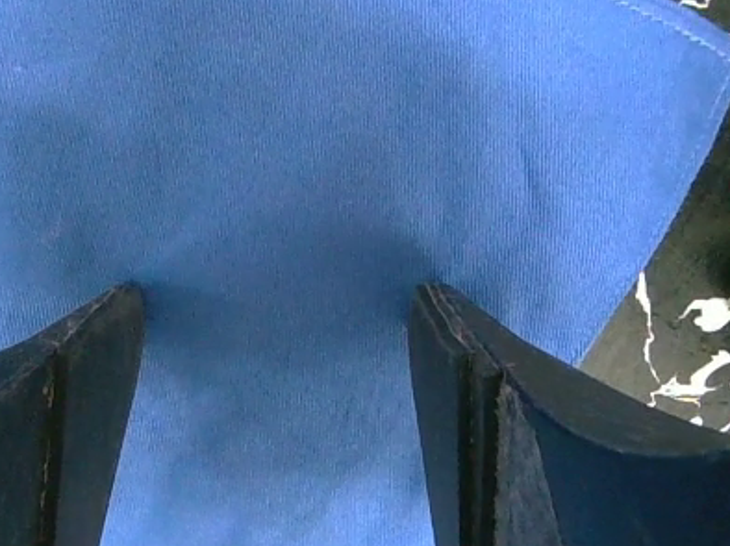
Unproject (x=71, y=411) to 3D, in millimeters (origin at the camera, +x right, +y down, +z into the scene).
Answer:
(-40, 19, 99)

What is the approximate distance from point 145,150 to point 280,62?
0.032m

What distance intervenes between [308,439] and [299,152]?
6.8 cm

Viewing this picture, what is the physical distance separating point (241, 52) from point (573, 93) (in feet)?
0.217

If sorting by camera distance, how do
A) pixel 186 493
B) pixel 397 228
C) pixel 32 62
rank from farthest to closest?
pixel 186 493 > pixel 397 228 > pixel 32 62

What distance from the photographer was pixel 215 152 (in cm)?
14.1

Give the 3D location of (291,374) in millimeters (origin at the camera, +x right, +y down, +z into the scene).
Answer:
(-16, 22, 163)

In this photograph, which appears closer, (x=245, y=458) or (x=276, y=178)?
(x=276, y=178)

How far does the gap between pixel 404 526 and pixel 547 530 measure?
0.395 feet

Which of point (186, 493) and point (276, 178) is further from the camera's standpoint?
point (186, 493)

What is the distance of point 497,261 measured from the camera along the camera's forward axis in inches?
6.23

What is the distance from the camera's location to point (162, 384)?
16.0cm

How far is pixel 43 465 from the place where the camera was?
0.089 metres

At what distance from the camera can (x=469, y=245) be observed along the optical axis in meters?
0.156

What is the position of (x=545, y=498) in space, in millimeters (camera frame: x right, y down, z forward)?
(17, 21, 72)

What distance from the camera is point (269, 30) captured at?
133 mm

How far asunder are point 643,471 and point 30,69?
0.122 metres

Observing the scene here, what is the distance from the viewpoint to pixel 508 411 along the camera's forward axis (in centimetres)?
8.5

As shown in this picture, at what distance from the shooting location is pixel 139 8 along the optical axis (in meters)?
0.127

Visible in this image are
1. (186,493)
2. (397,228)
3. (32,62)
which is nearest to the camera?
(32,62)

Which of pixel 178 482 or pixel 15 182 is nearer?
pixel 15 182

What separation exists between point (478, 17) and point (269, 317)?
7.5 centimetres

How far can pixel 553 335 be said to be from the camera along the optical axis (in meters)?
0.167
